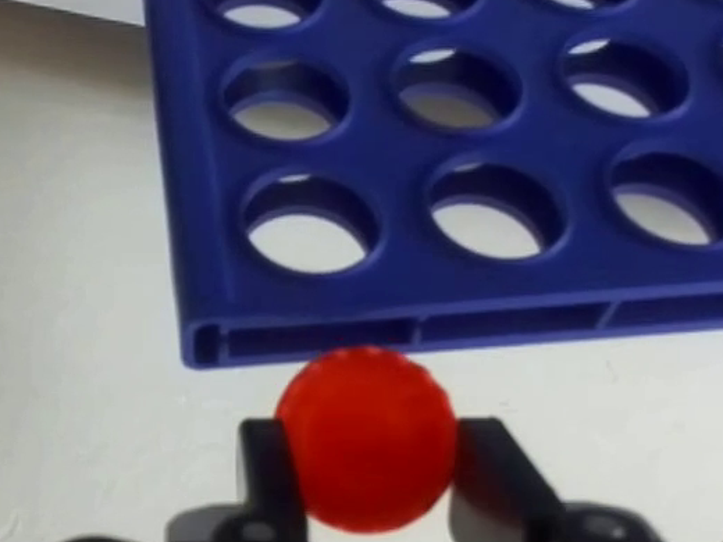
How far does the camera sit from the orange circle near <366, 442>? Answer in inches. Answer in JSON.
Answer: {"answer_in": 6.5}
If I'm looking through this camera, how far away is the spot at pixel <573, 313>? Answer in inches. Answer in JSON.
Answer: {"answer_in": 7.6}
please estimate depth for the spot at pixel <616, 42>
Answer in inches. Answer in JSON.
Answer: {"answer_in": 9.0}
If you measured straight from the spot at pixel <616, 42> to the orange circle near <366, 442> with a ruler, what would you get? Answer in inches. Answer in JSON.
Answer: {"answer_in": 4.3}
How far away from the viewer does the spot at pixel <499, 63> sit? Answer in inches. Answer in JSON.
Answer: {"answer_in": 8.6}
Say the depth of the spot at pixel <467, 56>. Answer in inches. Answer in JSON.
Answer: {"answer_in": 8.6}
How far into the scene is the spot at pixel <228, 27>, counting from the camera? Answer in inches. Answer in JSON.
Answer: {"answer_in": 8.4}
